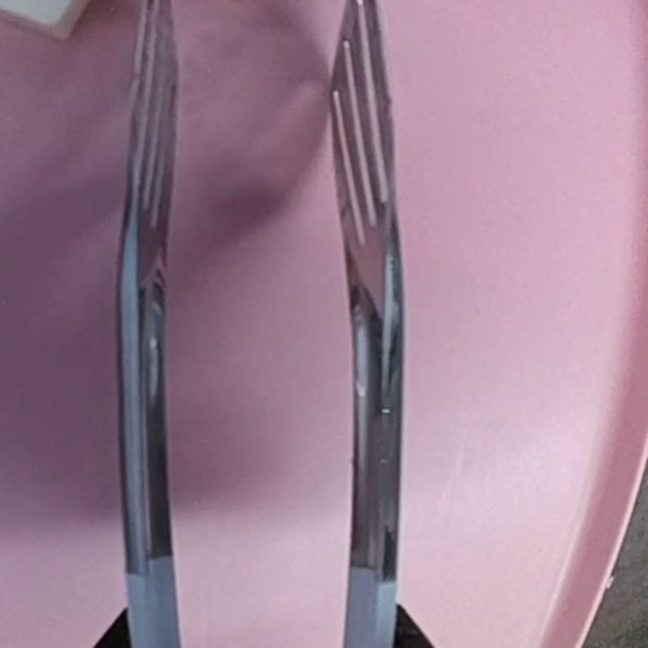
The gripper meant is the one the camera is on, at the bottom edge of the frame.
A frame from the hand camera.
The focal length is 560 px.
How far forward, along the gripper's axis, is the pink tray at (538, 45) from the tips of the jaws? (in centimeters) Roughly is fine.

9

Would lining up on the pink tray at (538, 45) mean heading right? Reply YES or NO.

YES.

